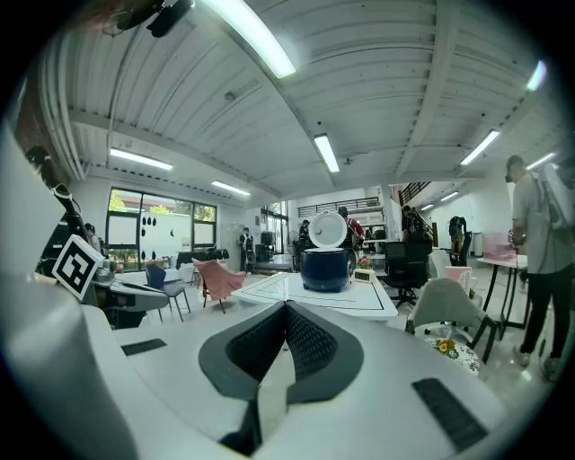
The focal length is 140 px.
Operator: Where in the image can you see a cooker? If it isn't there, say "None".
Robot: (x=326, y=267)
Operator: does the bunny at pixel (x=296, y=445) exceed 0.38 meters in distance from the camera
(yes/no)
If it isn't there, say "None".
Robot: None
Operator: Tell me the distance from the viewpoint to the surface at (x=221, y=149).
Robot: Approx. 2.23 meters
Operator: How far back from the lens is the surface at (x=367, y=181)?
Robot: Approx. 3.57 meters
